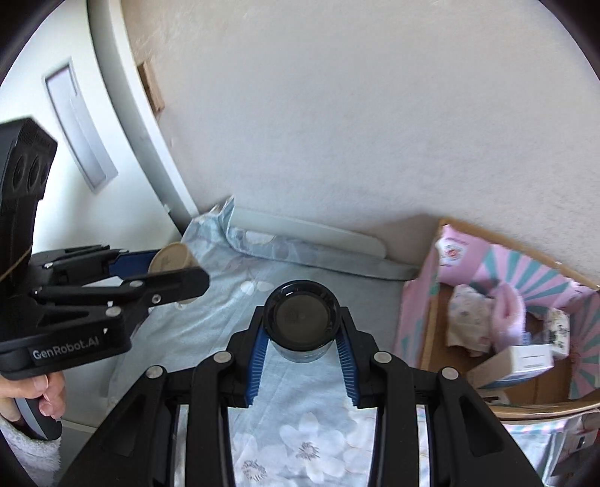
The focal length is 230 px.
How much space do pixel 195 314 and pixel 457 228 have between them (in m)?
0.297

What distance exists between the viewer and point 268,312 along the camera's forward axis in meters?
0.103

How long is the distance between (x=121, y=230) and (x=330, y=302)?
0.309 metres

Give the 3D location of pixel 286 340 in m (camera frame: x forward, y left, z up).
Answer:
(0.096, 0.006, -0.037)

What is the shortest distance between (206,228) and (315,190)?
17.0 cm

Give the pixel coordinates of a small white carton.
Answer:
(529, 360)

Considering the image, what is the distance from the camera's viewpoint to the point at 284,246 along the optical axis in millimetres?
298

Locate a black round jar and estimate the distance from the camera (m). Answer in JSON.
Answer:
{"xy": [300, 320], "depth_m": 0.102}

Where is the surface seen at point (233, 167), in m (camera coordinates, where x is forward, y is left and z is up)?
(0.267, 0.086, 0.110)

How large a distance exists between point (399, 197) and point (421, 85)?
11.1cm

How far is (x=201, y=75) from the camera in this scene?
174 mm

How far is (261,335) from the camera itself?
96 millimetres

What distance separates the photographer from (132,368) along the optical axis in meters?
0.205

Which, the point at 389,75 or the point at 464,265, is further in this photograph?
the point at 464,265

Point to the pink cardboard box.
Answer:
[420, 318]

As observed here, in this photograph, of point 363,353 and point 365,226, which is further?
point 365,226

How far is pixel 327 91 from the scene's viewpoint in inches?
6.10

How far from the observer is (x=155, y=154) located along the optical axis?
239 millimetres

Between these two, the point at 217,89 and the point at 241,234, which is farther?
the point at 241,234

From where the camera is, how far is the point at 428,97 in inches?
4.80
